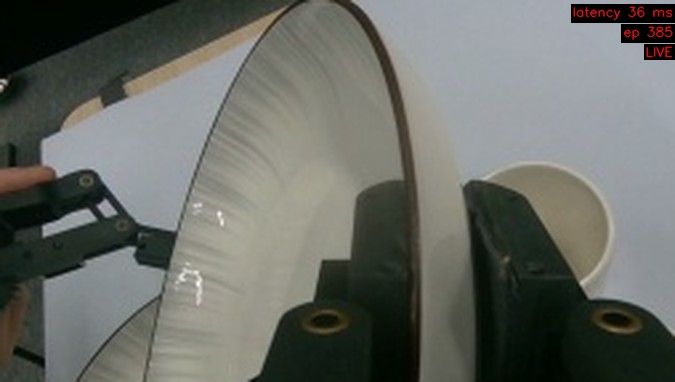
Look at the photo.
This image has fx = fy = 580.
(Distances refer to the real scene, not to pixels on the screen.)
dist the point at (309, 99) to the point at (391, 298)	10.8 cm
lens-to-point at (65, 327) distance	35.4 cm
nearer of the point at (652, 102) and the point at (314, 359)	the point at (314, 359)
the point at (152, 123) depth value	41.6 cm
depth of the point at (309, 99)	17.5 cm
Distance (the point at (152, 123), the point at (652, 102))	32.2 cm
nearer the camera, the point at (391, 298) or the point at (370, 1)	the point at (391, 298)
